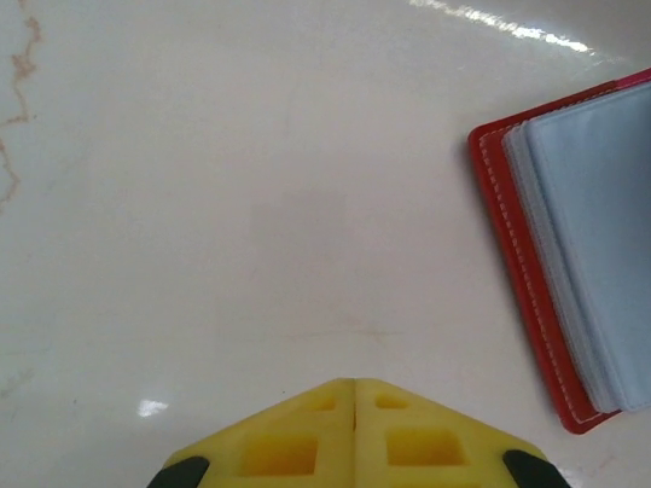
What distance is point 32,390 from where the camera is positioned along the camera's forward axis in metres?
0.148

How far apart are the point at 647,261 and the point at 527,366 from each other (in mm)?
50

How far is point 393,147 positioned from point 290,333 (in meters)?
0.067

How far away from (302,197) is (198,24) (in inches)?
2.45

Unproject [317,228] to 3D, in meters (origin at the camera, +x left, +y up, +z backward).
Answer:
(0.003, 0.005, -0.150)

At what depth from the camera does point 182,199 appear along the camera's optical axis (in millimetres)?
148

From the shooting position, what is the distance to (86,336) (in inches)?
5.83

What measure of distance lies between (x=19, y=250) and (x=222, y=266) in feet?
0.198

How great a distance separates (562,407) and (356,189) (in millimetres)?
98

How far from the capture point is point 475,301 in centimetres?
15.4

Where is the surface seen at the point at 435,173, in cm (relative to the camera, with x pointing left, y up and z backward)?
(-3.6, 2.3, -15.1)

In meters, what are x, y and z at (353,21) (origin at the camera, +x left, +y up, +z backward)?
(-0.009, 0.071, -0.148)

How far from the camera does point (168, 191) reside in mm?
148

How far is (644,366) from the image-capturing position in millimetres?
142

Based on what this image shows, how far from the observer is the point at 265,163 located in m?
0.149

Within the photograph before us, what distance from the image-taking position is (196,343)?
150 mm

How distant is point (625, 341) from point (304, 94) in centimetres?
12.5

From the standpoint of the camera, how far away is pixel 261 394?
152mm
